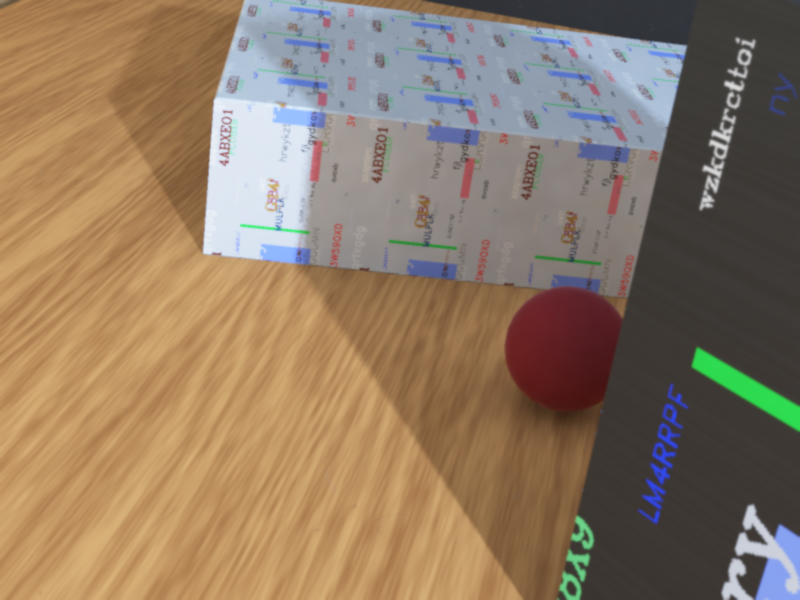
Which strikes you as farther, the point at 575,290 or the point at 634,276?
the point at 575,290

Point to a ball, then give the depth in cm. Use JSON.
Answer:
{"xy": [563, 347], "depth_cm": 39.1}

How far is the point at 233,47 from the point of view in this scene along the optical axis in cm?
51.7

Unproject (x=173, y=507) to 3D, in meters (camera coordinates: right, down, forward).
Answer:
(-0.060, 0.055, 0.342)

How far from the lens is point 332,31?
1.837 ft

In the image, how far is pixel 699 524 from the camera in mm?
270

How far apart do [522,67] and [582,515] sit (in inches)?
11.47

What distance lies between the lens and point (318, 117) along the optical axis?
46.2 centimetres

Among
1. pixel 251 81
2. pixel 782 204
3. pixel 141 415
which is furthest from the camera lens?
pixel 251 81

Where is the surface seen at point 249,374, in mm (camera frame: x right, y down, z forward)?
(-48, 24, 409)

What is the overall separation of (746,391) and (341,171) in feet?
0.80

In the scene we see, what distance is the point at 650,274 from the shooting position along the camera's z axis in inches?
10.56

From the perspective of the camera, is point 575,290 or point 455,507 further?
point 575,290

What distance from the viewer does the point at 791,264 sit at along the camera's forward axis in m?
0.24

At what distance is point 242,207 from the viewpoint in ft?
1.56

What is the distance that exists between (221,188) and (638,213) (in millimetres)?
155

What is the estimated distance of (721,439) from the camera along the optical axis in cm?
26.1
